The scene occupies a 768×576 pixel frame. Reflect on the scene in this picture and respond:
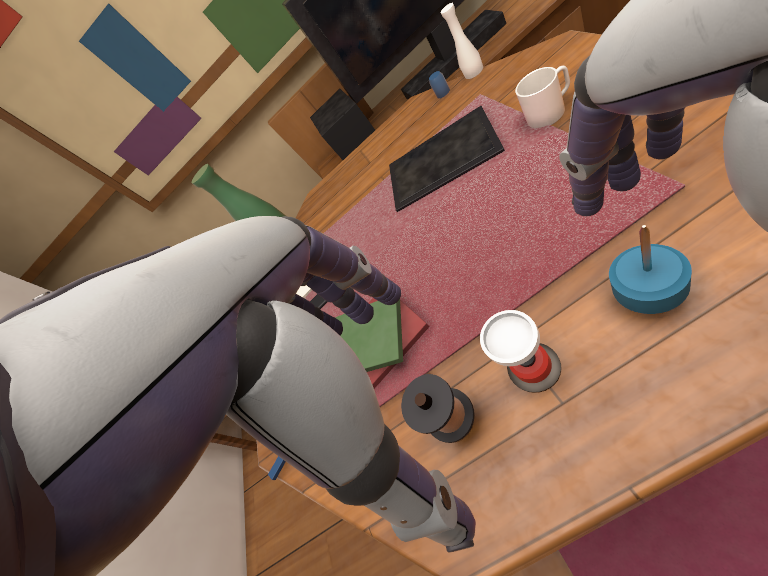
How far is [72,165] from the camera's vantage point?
2096mm

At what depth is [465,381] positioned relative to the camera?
71.9cm

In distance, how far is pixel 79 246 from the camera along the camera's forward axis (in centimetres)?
239.5

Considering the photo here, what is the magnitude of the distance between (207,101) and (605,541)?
2.688 m

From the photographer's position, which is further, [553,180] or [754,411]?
[553,180]

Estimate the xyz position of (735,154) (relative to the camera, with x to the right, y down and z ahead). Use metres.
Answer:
(0.077, -0.029, 0.076)

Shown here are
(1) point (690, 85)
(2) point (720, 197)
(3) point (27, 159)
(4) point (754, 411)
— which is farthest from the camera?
(3) point (27, 159)

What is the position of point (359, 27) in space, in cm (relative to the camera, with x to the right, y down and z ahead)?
(-10.8, -114.4, 152.5)

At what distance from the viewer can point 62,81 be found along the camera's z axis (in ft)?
5.796

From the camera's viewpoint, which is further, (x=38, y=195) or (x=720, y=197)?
(x=38, y=195)

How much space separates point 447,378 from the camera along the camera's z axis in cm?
74.6

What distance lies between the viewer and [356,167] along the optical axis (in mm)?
1440

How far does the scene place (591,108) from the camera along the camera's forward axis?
125mm

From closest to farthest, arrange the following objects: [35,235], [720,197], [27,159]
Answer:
[720,197] → [27,159] → [35,235]

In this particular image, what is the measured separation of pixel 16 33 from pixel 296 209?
5.321 feet

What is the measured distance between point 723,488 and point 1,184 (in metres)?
3.566

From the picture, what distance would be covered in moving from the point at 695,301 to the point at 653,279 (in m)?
0.087

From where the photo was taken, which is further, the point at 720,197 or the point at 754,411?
the point at 720,197

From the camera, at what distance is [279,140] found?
2387mm

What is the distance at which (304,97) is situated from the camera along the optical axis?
1.899 meters

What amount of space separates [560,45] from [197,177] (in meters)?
1.258

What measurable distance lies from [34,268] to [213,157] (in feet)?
4.505

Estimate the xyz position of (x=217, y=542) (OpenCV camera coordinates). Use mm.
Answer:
(-817, 1248, 1704)
